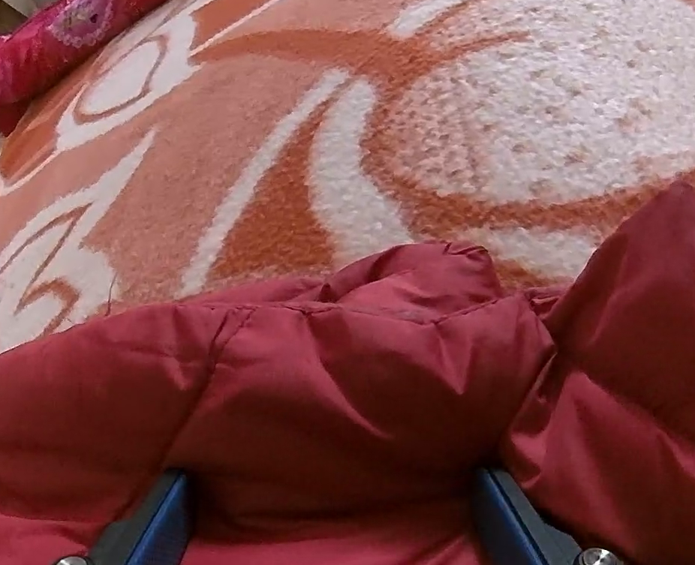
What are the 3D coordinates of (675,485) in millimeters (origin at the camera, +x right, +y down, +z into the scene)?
(67, 38, 69)

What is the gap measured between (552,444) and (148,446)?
0.102 m

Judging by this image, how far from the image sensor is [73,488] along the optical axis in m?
0.110

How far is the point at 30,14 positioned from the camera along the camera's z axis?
1202 millimetres

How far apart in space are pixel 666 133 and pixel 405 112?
0.415 ft

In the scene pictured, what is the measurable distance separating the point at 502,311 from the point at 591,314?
0.023 meters

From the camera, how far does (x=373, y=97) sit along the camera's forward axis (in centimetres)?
24.2

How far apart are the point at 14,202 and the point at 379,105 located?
1.840ft

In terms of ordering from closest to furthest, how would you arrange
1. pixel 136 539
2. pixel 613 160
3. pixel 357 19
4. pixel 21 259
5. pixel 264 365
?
pixel 136 539 < pixel 264 365 < pixel 613 160 < pixel 357 19 < pixel 21 259

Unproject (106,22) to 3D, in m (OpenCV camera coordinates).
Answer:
(-0.466, -0.540, 0.727)

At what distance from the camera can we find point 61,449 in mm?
111

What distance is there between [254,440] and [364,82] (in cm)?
21.9

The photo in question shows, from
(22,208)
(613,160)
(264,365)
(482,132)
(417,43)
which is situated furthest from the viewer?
(22,208)

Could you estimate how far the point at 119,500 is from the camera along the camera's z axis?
4.29 inches

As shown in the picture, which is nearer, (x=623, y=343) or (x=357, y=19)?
(x=623, y=343)

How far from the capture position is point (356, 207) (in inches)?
8.15

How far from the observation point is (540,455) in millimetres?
96

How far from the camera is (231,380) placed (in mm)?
102

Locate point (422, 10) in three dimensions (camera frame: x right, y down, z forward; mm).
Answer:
(51, -187, 273)

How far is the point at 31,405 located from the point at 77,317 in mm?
194

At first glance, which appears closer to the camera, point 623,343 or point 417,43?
point 623,343

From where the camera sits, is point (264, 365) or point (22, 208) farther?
point (22, 208)

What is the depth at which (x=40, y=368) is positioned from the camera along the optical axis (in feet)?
0.378
